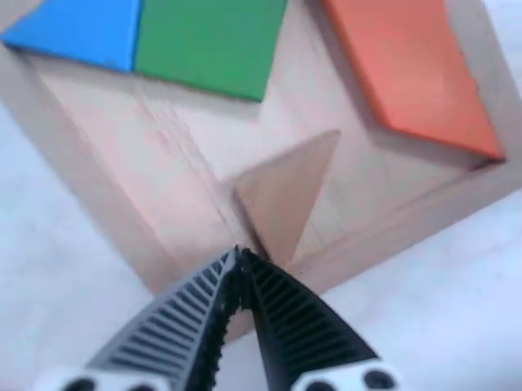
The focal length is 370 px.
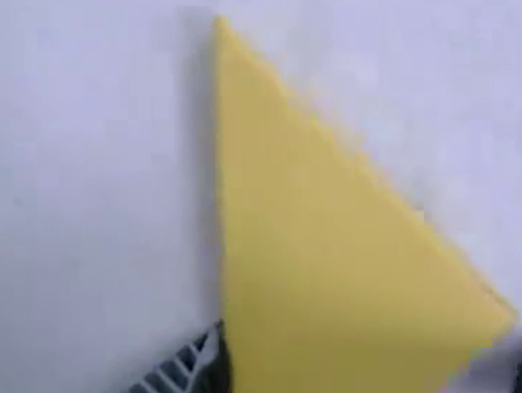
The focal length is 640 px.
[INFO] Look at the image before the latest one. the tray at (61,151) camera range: 108 millimetres
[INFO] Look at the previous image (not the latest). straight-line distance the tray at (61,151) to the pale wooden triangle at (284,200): 68 millimetres
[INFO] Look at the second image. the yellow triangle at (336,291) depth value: 109 millimetres
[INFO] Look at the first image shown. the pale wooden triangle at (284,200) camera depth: 117 millimetres
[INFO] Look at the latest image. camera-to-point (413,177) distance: 104 millimetres
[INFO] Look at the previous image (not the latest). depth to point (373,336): 134 millimetres
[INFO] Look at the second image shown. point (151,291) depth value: 113 millimetres
